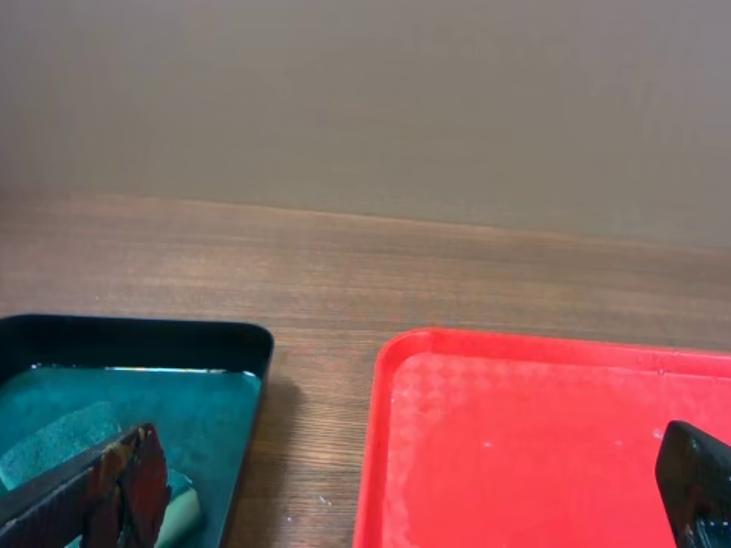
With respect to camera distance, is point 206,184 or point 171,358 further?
point 206,184

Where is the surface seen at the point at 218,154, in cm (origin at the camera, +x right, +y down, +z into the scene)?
(-17.3, -14.2, 60.6)

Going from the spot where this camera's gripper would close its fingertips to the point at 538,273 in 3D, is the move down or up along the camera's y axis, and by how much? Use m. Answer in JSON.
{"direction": "up", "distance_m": 0.035}

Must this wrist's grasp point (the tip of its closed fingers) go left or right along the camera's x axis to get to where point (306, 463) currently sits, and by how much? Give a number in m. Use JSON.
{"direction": "left", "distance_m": 0.043}

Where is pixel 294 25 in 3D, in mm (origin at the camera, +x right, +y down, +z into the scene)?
(-73, -261, 525)

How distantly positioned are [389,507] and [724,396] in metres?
0.277

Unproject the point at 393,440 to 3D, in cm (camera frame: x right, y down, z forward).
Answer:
(1.8, 10.5, 31.2)

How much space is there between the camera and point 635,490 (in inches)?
11.05

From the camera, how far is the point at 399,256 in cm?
53.2

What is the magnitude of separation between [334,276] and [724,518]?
430 millimetres

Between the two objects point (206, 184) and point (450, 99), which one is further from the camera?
point (206, 184)

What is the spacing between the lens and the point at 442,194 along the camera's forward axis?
604mm

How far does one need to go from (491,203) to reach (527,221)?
54 mm

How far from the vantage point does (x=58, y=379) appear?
1.144 feet

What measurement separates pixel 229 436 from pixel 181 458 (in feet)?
0.093

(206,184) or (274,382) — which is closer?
(274,382)

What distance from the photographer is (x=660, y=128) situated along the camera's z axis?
1.761 feet

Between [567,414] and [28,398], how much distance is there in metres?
0.355

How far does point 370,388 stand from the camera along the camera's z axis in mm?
354

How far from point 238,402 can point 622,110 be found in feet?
1.642

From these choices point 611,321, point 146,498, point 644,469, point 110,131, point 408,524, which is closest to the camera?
point 146,498

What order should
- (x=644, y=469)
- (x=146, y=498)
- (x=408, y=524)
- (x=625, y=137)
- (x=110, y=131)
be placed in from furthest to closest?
(x=110, y=131)
(x=625, y=137)
(x=644, y=469)
(x=408, y=524)
(x=146, y=498)

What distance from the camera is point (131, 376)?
35.3 centimetres

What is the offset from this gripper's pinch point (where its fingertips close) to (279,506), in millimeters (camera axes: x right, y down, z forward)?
(-55, 92, 178)

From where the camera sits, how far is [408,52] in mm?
526

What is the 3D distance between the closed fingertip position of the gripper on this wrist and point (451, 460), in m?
0.224

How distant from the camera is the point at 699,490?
0.244 feet
